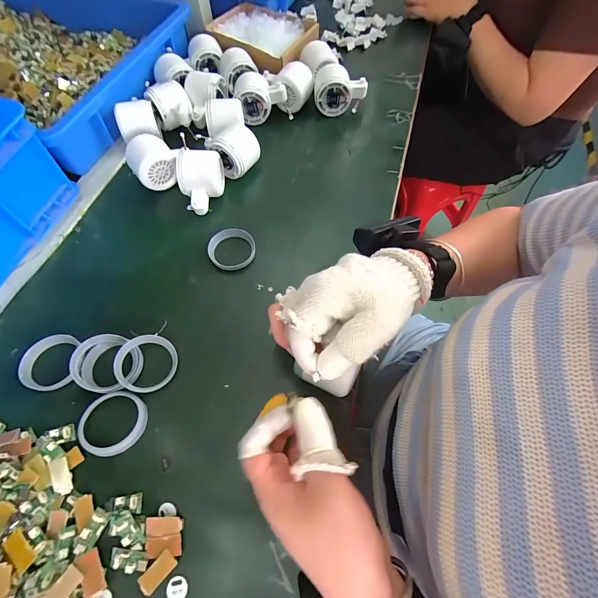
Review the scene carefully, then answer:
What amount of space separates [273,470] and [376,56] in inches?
31.89

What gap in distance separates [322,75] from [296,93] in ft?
0.170

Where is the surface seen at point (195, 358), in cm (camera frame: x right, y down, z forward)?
(-11.5, 6.6, 34.4)

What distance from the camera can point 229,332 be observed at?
1.184 feet

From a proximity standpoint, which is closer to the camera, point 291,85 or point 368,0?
point 291,85

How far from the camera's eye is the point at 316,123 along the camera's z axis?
0.533 m

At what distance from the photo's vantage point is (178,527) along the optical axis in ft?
0.875

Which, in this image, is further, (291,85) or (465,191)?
(465,191)

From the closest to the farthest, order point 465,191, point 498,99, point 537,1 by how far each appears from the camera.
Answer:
point 537,1
point 498,99
point 465,191

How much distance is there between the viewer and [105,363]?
1.140 feet

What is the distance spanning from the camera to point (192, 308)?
0.371 meters

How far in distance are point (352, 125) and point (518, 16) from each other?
16.78 inches

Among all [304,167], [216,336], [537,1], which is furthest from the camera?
[537,1]

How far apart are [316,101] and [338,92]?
37 mm

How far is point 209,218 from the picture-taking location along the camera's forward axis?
1.422ft

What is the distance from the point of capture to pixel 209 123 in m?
0.454

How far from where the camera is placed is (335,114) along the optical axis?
0.528m

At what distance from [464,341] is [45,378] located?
408 millimetres

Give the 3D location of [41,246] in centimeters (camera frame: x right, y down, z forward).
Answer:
(-33.7, -6.8, 40.7)

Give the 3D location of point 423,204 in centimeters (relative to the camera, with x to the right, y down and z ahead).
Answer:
(40.2, -30.4, 100.6)

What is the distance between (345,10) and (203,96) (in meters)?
0.474

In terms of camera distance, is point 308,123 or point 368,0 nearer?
point 308,123

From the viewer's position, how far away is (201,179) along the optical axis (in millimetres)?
408
